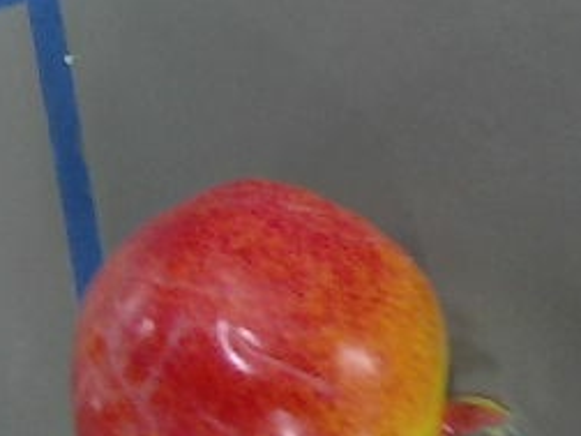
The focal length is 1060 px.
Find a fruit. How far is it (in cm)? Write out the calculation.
Position in the image: (266, 414)
Edges: (77, 428), (447, 347)
Size in the image = √((447 - 77)² + (428 - 347)²) = 379 px
Actual size ≈ 7.5 cm
Distance = focal length × actual size / size in the image = 1060 × 7.5 / 379 = 21.0 cm
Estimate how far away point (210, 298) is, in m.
0.201
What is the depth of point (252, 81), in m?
0.268
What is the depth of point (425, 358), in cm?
21.3
